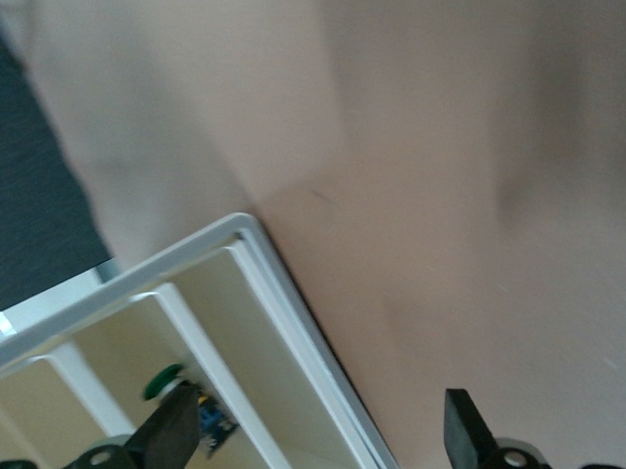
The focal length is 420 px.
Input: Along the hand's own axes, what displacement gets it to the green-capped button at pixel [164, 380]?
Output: left: 141 millimeters, then down: 57 millimeters, then forward: 172 millimeters
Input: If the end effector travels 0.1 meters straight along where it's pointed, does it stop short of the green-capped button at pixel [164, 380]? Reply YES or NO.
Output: YES
